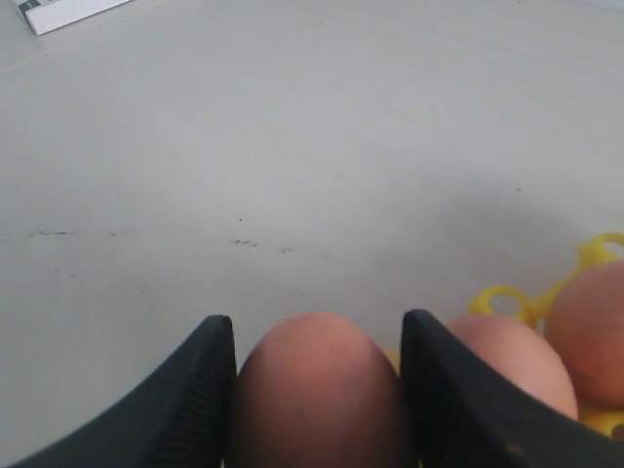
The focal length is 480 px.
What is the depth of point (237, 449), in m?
0.100
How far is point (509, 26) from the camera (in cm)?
39.1
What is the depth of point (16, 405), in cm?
21.2
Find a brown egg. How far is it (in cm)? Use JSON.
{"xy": [319, 402], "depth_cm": 9.8}
